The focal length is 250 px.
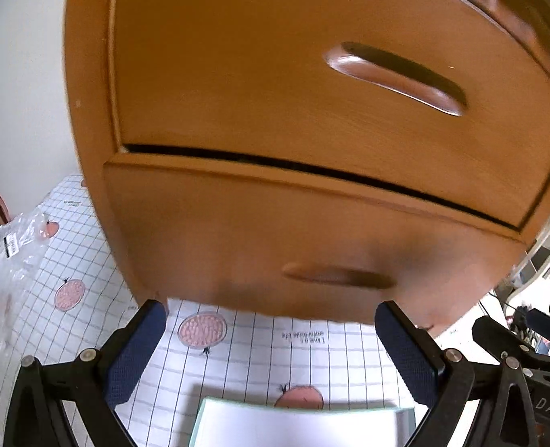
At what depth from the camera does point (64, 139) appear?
570 mm

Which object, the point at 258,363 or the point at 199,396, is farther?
the point at 258,363

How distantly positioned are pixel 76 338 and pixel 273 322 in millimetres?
330

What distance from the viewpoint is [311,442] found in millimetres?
225

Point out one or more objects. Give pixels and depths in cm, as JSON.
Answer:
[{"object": "pale green-edged notebook", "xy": [298, 438], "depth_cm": 22.9}]

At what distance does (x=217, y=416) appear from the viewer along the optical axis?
0.24m

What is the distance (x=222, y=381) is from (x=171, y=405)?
8.1 centimetres

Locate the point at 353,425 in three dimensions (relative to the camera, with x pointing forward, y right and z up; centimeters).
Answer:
(24.6, 11.2, -27.8)

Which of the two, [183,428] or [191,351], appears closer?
[183,428]

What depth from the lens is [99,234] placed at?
434 mm

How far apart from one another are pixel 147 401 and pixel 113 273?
0.24 meters

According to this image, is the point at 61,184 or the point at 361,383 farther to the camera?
the point at 61,184

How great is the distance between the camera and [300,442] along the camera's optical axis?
0.23 m

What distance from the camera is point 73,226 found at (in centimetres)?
43.6

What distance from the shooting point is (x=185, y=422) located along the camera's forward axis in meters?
0.23

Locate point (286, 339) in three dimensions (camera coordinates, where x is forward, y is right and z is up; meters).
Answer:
(0.345, 0.018, -0.176)

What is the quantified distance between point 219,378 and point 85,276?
1.012ft

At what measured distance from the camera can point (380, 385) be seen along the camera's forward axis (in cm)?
29.4
